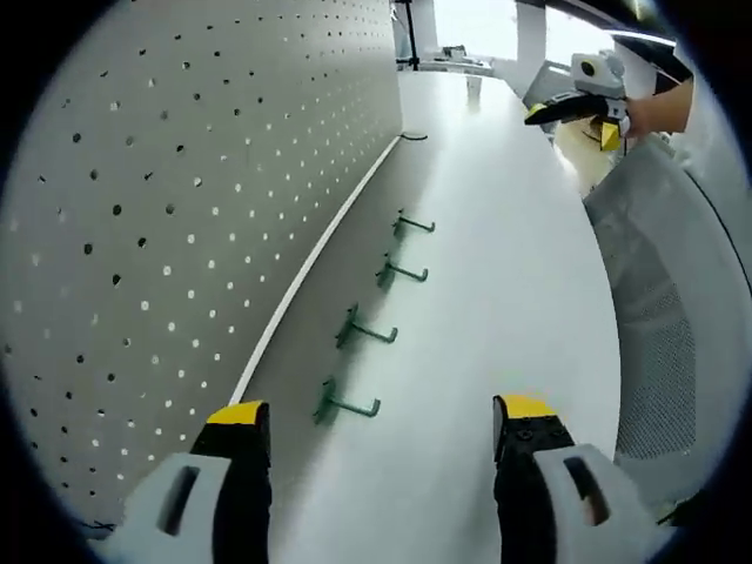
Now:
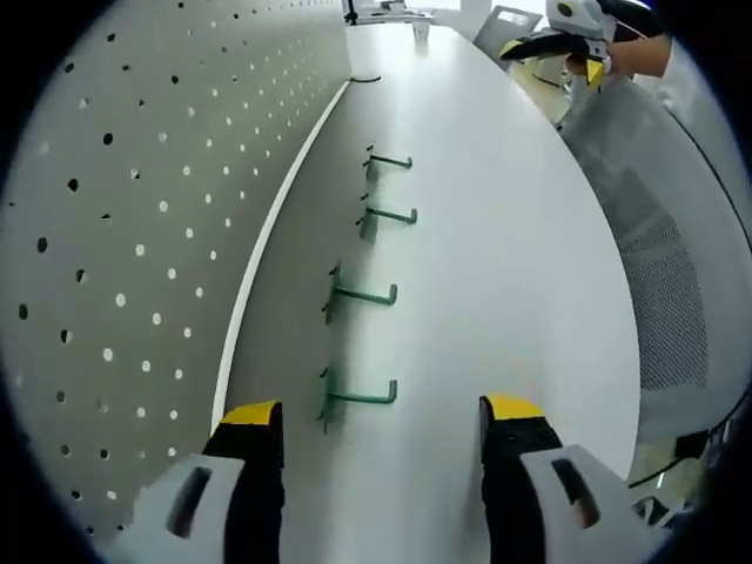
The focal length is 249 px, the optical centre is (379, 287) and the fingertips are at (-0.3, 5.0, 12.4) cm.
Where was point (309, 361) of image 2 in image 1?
[318, 372]
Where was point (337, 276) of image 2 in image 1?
[354, 314]
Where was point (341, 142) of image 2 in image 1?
[378, 201]
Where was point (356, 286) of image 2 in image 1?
[366, 324]
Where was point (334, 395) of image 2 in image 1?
[330, 401]
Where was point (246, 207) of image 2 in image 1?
[269, 250]
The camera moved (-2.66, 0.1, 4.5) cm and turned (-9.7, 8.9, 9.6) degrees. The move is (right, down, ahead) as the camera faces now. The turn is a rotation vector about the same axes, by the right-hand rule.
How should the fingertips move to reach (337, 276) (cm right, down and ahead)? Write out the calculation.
Match in image 1: (354, 314)
Lens distortion: small
Without the rotation = (354, 314) rotated by (9.7, -8.9, -9.6) degrees = (316, 279)
Shift in x = 316 - 337 = -21 px
Pixels from centre = 316 - 379 = -63 px
Depth = (focal length × move right - pixels from centre × move ahead) / shift = (249 × (-2.66) - (-63) × 4.5) / (-21) = (-662.34 - (-283.5)) / (-21) = -378.84 / (-21) = 18.0 cm
Right of the camera = (x - centre x) × depth / focal length = (337 - 379) × 18.0 / 249 = -3.0 cm
Down from the camera = (y - centre y) × depth / focal length = (276 - 287) × 18.0 / 249 = -0.8 cm
From the fingertips = (right, down, depth) - fingertips = (-3.0, -0.8, 18.0) - (-0.3, 5.0, 12.4) = (-2.7, -5.8, 5.6) cm
Between the fingers? no
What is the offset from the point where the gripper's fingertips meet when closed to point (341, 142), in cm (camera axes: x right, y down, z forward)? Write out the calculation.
Match in image 1: (378, 201)
Lens distortion: too large to triangulate
Depth by eye ≈ 24.6 cm
Right of the camera ≈ -4.3 cm
Down from the camera ≈ -16.4 cm
From the fingertips = (right, down, depth) - fingertips = (-4.3, -16.4, 24.6) - (-0.3, 5.0, 12.4) = (-4.0, -21.4, 12.2) cm
Between the fingers? no
